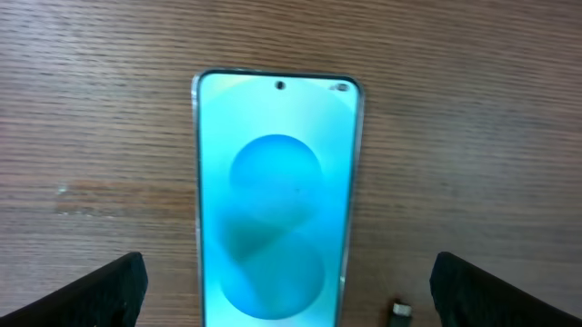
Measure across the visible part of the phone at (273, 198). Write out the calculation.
Actual size ≈ 7.4 cm
Edge pixels: (197, 198), (350, 198)
Size in pixels = 350 - 197 = 153 px
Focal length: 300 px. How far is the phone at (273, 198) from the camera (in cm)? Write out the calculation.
Depth = focal length * actual size / size in pixels = 300 * 7.4 / 153 = 14.5 cm
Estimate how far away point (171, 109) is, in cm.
13.2
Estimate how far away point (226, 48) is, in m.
0.128
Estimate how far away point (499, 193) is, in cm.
15.6
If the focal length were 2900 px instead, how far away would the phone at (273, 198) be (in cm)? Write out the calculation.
Depth = focal length * actual size / size in pixels = 2900 * 7.4 / 153 = 140.3 cm
